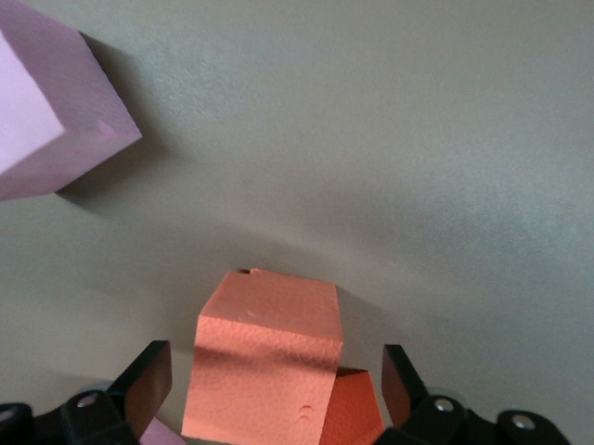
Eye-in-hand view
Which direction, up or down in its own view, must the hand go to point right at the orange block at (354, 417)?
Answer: down
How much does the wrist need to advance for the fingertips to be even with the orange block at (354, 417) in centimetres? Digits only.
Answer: 1.6
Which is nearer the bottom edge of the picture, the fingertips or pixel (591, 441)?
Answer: pixel (591, 441)
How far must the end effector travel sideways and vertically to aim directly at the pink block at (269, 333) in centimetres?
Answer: 0.2 to the left, then 2.1 up
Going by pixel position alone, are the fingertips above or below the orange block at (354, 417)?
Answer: above
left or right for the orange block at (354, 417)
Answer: right
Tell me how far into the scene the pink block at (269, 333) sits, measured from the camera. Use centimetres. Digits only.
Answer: 14.3
